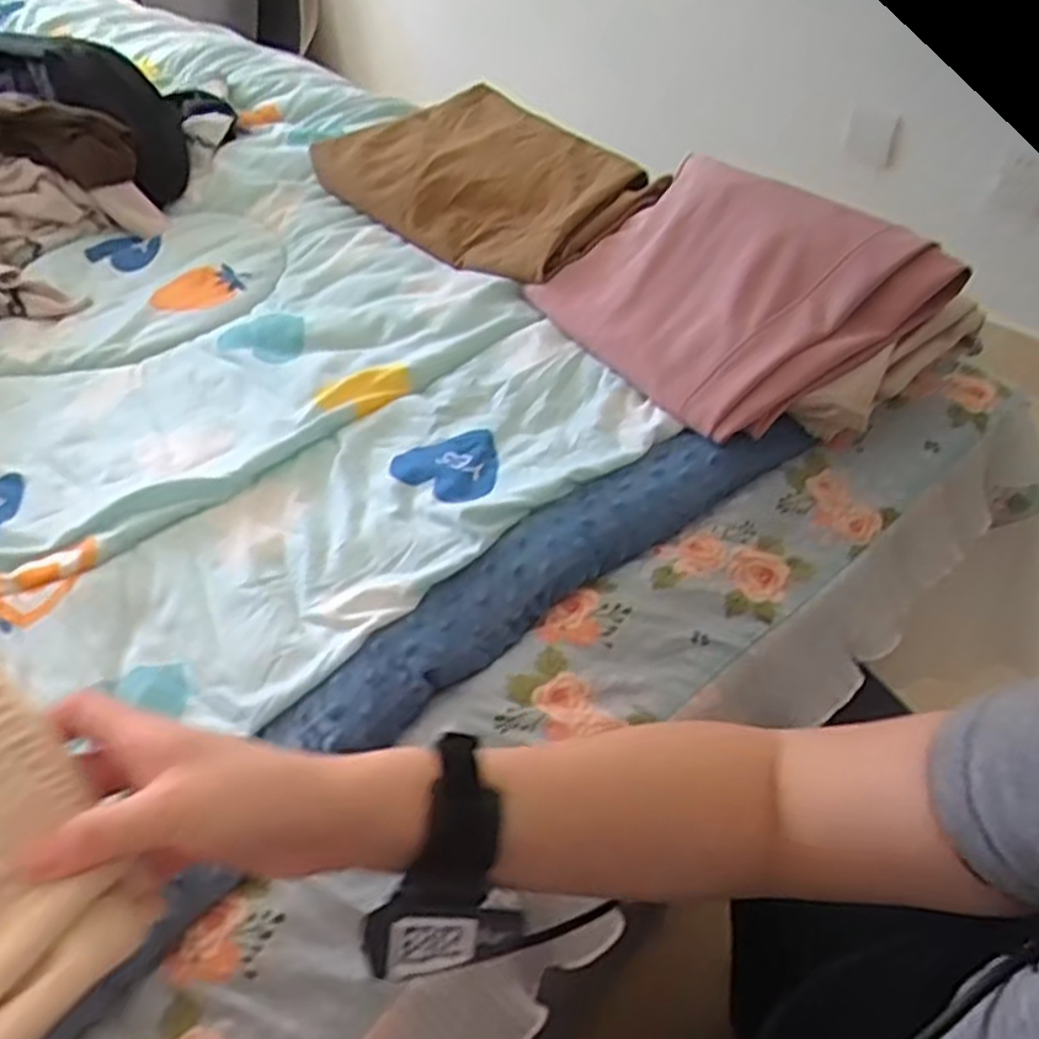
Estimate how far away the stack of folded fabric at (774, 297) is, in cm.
73.3
